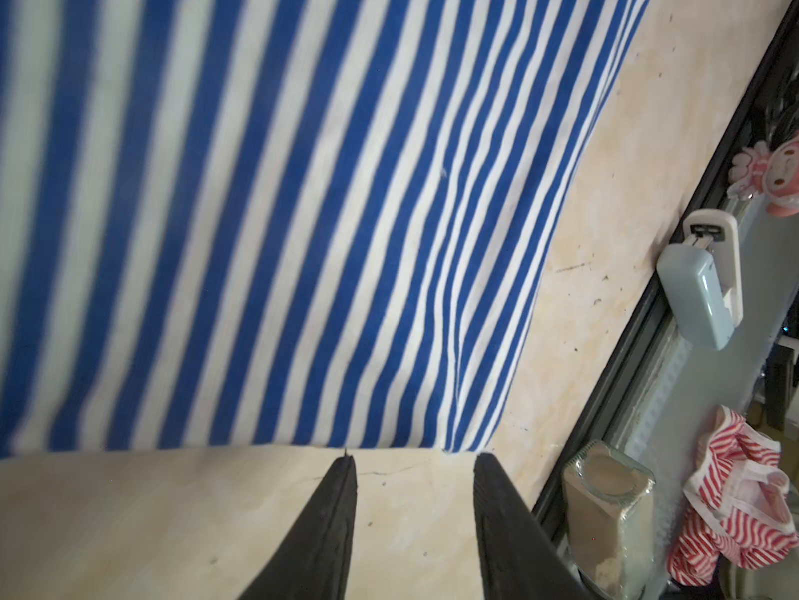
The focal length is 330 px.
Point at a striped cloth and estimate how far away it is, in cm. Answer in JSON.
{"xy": [739, 523], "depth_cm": 43.6}
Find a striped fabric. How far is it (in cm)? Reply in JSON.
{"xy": [246, 198], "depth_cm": 7.7}
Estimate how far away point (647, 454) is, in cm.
31.7
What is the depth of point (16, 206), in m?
0.061
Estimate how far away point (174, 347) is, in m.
0.082
